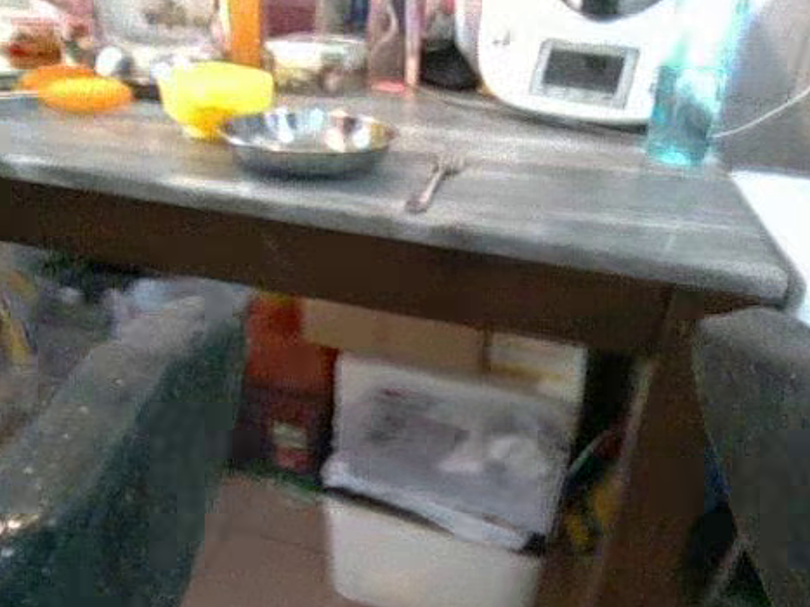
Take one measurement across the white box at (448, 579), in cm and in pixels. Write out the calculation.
Actual size: about 29.9 cm
Endpoints: (329, 542), (531, 605)
Size in the image = sqrt((531 - 329)^2 + (605 - 542)^2) = 212 px
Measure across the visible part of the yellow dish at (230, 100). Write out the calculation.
Actual size: about 9.8 cm
Endpoints: (162, 100), (271, 100)
Size in the image = 271 - 162 = 109 px
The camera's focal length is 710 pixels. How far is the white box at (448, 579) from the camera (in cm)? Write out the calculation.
Depth = focal length * actual size / size in the image = 710 * 29.9 / 212 = 100.1 cm
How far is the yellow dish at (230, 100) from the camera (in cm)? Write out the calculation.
Depth = focal length * actual size / size in the image = 710 * 9.8 / 109 = 63.8 cm
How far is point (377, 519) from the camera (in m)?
0.957
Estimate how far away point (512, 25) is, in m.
0.863
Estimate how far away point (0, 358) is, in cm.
117.6
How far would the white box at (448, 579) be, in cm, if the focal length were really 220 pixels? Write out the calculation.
Depth = focal length * actual size / size in the image = 220 * 29.9 / 212 = 31.0 cm
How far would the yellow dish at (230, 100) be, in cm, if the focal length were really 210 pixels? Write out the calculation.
Depth = focal length * actual size / size in the image = 210 * 9.8 / 109 = 18.9 cm
